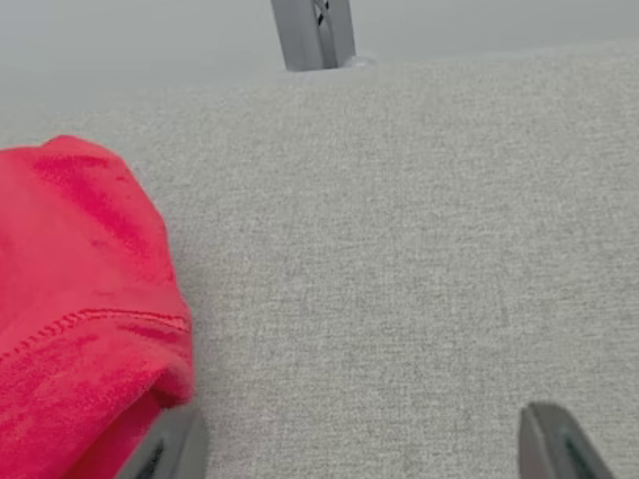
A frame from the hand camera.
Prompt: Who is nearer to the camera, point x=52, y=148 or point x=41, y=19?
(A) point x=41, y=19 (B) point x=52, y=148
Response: (B) point x=52, y=148

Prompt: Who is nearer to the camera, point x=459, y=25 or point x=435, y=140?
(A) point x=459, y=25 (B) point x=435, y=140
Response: (B) point x=435, y=140

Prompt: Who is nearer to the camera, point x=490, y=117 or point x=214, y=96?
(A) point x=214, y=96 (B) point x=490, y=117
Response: (B) point x=490, y=117

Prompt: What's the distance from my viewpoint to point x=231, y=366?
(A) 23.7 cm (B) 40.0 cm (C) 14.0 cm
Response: (A) 23.7 cm

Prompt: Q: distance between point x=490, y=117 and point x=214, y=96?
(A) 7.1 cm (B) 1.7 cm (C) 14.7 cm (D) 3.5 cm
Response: (C) 14.7 cm

